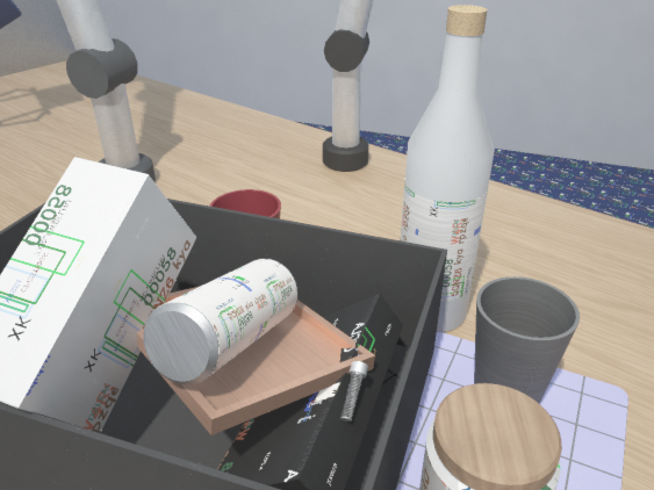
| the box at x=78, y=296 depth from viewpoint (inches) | 14.2 |
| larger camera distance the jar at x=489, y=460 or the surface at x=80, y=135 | surface at x=80, y=135 |
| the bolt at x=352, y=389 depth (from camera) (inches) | 15.7 |
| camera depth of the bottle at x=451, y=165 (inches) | 19.0 |
